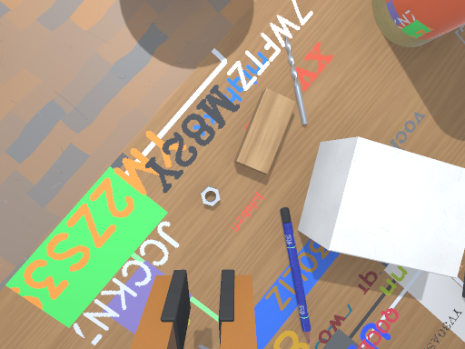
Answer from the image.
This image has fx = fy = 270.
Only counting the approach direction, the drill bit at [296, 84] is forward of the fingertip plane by 14.1 cm.
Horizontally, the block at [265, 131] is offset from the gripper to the right.
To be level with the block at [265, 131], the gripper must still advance 11.3 cm.
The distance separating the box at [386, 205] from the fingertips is 12.9 cm.
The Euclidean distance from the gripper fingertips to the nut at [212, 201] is 9.7 cm.
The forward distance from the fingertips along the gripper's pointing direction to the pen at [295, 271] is 8.4 cm.
